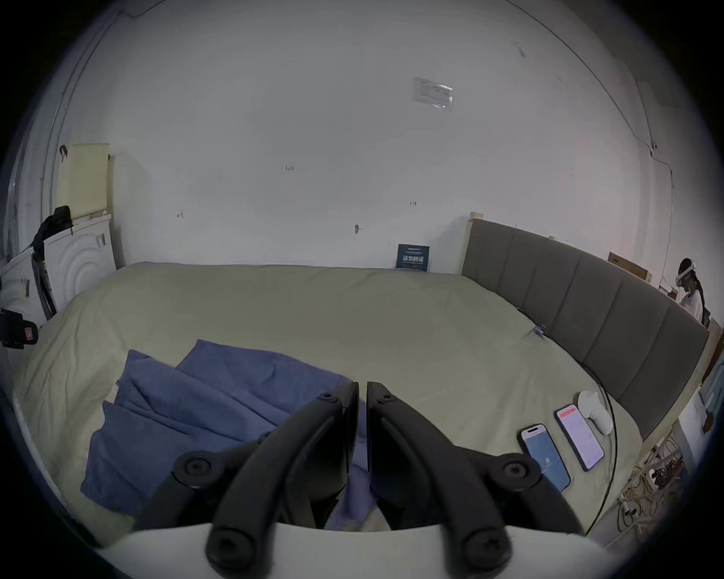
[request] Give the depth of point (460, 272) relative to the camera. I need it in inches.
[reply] 43.5in.
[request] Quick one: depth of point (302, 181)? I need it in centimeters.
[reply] 88.7cm.
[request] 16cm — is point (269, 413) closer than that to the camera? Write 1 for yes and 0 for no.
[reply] 0
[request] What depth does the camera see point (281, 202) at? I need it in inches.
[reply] 35.8in.
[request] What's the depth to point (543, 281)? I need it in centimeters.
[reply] 53.6cm.
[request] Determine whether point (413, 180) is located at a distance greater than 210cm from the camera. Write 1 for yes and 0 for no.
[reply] 0
